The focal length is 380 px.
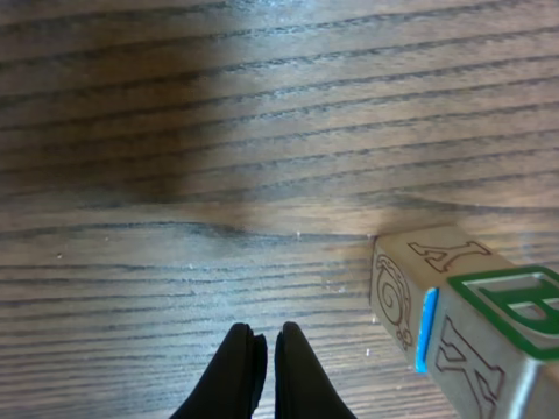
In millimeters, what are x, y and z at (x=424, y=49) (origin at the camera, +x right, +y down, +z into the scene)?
(39, -44, 105)

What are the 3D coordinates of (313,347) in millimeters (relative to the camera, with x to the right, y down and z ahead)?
(12, 51, 139)

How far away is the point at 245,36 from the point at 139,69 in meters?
0.027

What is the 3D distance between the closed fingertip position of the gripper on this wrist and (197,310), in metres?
0.034

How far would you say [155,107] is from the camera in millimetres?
95

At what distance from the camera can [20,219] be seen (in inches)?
3.88

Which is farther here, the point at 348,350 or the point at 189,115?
the point at 348,350

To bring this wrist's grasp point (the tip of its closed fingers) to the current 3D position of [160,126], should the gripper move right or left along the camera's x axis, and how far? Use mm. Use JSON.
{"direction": "left", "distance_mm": 25}

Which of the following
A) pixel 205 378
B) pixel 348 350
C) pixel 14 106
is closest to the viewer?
pixel 205 378

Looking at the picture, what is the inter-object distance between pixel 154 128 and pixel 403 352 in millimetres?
96

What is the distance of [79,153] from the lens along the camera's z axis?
9.5cm

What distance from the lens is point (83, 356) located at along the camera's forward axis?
4.71 inches

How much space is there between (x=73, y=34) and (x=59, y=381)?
0.108 meters

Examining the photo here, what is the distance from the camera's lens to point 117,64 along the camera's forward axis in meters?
0.090

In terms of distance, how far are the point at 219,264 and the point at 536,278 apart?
85 millimetres

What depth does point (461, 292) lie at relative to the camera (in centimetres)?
9.1

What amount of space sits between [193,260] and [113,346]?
0.041 m

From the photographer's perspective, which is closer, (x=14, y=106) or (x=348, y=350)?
(x=14, y=106)

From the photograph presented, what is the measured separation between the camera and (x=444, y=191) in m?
0.125

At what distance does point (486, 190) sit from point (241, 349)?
9.8 cm

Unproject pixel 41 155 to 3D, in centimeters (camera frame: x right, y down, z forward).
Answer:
(-6.1, -1.4, 9.3)

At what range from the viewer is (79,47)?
8.6 centimetres

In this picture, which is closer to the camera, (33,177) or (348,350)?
(33,177)

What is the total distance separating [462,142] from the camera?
0.119m

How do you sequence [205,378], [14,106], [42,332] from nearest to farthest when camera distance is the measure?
[205,378] → [14,106] → [42,332]

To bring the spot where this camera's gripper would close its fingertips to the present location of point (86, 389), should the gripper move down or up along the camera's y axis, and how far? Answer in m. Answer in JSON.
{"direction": "down", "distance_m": 0.028}

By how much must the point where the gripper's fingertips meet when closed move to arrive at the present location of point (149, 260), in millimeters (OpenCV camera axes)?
(-32, -19, 16)
